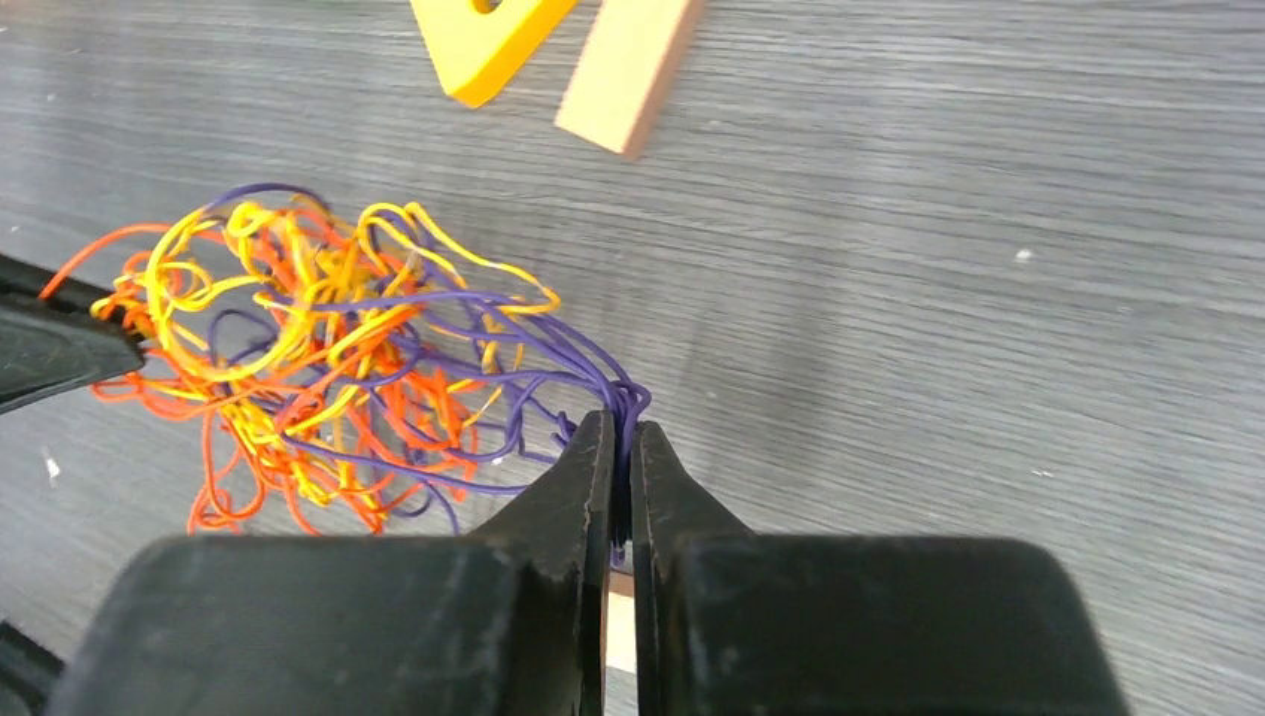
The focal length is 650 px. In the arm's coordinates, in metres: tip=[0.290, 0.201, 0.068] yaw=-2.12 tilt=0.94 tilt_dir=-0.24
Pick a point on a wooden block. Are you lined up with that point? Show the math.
Wooden block: pixel (657, 41)
Going straight down, the gripper lands at: (696, 414)
Gap right in the picture ≈ -0.006 m
Gap up in the picture ≈ 0.109 m
Picture right, in the arm's axes = (cos(yaw), sin(yaw)) = (cos(-2.12), sin(-2.12)) = (-0.522, -0.853)
Picture up, in the arm's axes = (-sin(yaw), cos(yaw)) = (0.853, -0.522)
Move = gap right · picture right + gap up · picture up = -0.006 · (-0.522, -0.853) + 0.109 · (0.853, -0.522) = (0.096, -0.052) m
Target = tip + move = (0.290, 0.201) + (0.096, -0.052) = (0.386, 0.149) m
Length of the move = √(0.096² + (-0.052)²) = 0.109 m
Lined up (within 0.02 m)? 0.109 ≥ 0.02, so no
